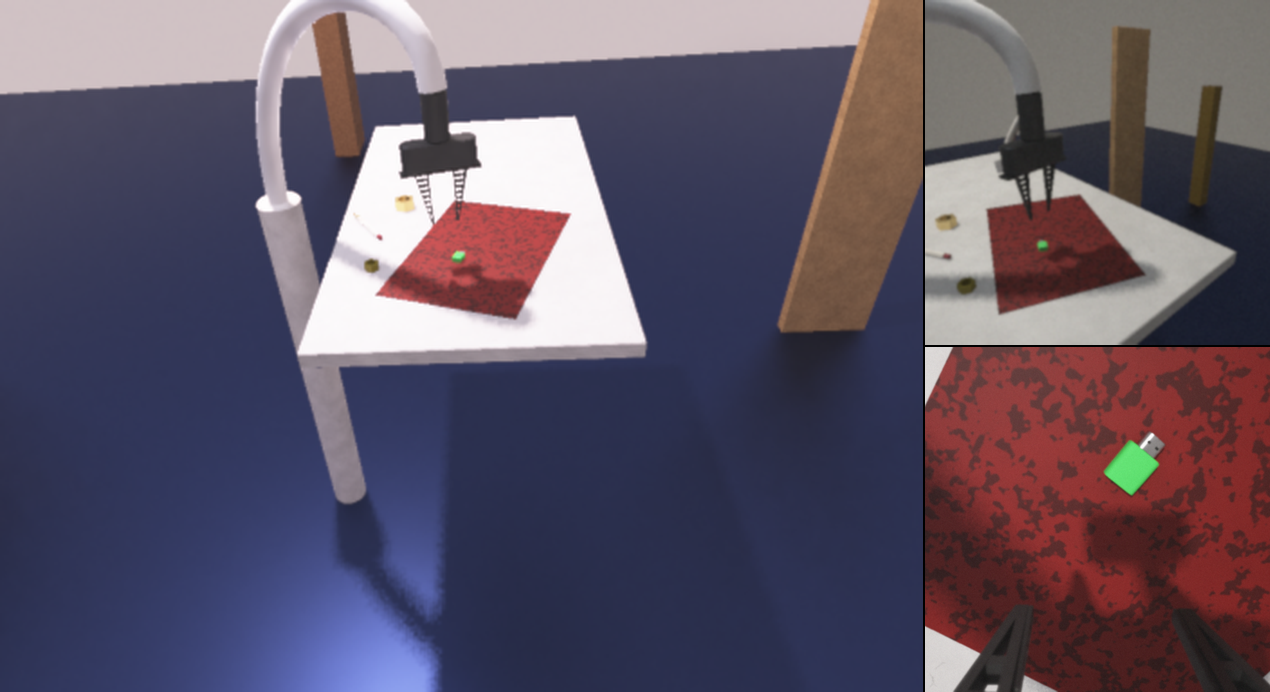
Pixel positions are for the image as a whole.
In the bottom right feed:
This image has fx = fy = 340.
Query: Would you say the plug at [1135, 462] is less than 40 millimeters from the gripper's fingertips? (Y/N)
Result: N
